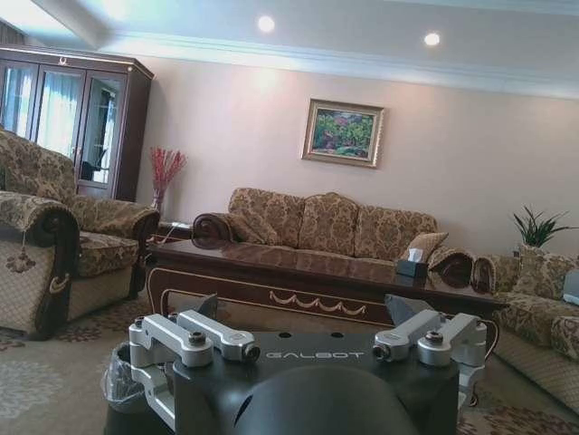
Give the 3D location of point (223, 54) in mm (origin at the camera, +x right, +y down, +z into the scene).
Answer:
(-680, -1817, 3879)

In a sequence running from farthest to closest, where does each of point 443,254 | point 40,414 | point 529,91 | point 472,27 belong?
point 529,91
point 472,27
point 443,254
point 40,414

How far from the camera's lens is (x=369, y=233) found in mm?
3415

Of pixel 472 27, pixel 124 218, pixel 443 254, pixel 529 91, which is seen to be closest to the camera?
pixel 124 218

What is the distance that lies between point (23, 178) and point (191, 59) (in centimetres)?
246.5

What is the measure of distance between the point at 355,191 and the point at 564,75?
2.390m

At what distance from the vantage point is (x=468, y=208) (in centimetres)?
365.0

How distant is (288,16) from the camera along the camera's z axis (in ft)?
10.663

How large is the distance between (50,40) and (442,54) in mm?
4281

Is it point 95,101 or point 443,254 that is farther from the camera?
point 95,101

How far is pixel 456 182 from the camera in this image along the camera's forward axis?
366.2 cm

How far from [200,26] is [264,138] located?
4.289 feet

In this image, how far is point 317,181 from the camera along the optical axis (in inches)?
150.15

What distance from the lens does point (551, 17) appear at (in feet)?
9.100

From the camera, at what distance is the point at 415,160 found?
3705 millimetres

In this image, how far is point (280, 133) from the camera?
384.1 centimetres

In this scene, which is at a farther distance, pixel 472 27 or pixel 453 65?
pixel 453 65

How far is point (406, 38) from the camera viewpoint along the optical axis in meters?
3.325

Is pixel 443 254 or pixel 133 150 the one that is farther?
pixel 133 150

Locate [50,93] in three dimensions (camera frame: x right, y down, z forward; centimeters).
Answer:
(-245.5, -132.0, 367.0)

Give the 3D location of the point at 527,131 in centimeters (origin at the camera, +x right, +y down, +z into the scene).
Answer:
(249.2, -90.2, 358.9)

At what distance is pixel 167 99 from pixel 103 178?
1119mm

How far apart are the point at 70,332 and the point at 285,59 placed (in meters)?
3.261
